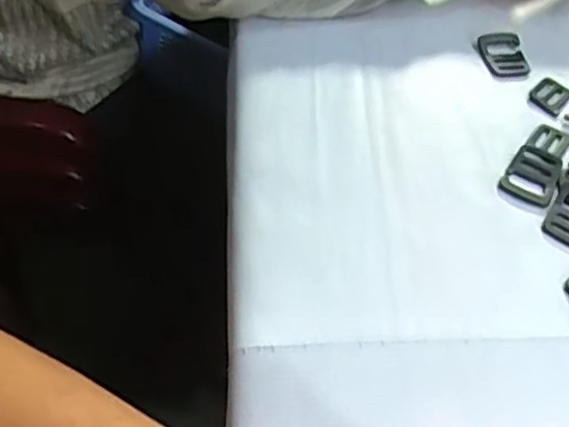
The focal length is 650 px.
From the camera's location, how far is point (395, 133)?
1.469ft

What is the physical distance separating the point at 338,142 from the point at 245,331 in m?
0.150

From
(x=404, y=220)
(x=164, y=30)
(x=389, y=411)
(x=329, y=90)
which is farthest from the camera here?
(x=164, y=30)

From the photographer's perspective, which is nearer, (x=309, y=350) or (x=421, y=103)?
(x=309, y=350)

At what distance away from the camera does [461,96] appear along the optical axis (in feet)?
1.527

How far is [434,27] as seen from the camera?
1.659 ft

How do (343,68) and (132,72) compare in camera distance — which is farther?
(132,72)

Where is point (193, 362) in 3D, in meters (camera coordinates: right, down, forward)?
(-0.117, 0.192, 0.848)

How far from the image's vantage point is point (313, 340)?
0.344m

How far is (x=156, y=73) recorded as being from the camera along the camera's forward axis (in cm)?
60.6

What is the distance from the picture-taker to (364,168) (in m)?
0.422

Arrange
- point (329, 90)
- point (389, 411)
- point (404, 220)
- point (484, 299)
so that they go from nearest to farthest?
point (389, 411), point (484, 299), point (404, 220), point (329, 90)

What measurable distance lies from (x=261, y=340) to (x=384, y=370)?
6.6cm

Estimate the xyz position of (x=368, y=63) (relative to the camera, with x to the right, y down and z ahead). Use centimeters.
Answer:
(6.3, -11.1, 48.3)

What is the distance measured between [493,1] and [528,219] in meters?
0.226

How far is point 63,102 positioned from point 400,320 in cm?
44.1

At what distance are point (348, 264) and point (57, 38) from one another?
1.274ft

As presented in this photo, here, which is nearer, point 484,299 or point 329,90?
point 484,299

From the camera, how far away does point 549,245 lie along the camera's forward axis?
0.388 meters

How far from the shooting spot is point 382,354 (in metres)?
0.343

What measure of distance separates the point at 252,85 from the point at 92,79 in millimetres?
245

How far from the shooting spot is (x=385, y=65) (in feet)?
1.598

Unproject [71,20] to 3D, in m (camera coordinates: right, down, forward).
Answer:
(-0.196, -0.177, 0.603)
